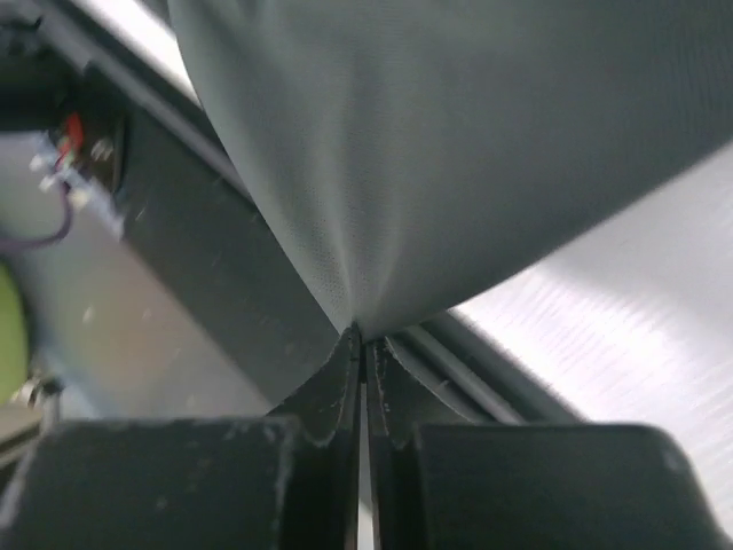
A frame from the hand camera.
- the grey cloth located at (434, 149) distance from point (528, 387): 0.119 metres
- the grey cloth located at (434, 149) depth: 0.192 metres
- farther from camera (point (692, 122) vs point (528, 387)): point (528, 387)
- depth of point (397, 77): 0.194 metres
- point (170, 460) distance from viewpoint: 0.035 metres
- measured distance point (170, 460) to point (397, 77): 0.191 metres
